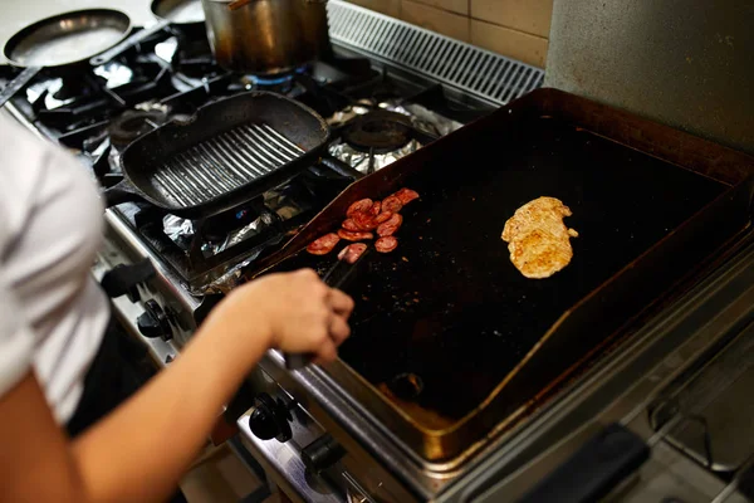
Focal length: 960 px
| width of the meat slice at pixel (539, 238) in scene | 0.1 metres |
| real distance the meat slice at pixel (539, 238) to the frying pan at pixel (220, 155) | 0.5 metres |
